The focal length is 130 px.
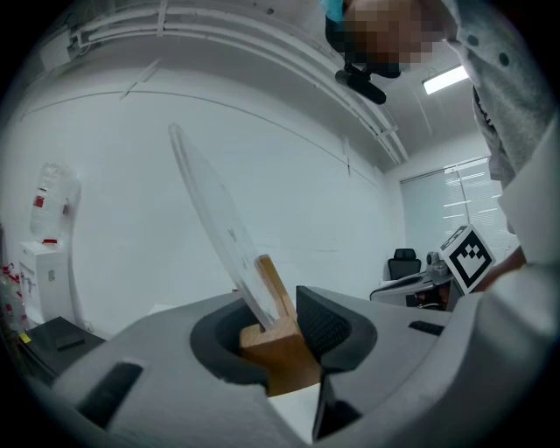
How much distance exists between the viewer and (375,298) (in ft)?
0.534
